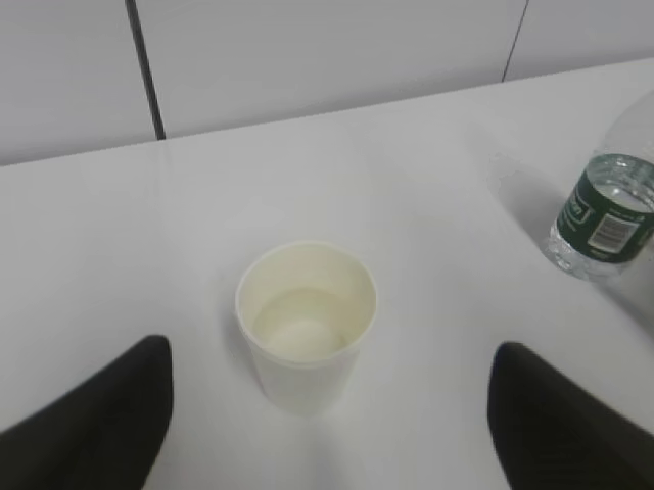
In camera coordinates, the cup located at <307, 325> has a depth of 0.33 metres.
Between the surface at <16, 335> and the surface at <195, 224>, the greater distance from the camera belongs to the surface at <195, 224>.
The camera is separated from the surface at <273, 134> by 0.47 metres.
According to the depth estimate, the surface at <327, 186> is 0.42 metres from the camera.
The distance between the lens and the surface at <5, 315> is 0.32 metres.
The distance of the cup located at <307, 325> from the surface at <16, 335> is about 0.18 metres.
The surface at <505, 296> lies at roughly 0.35 metres from the camera.
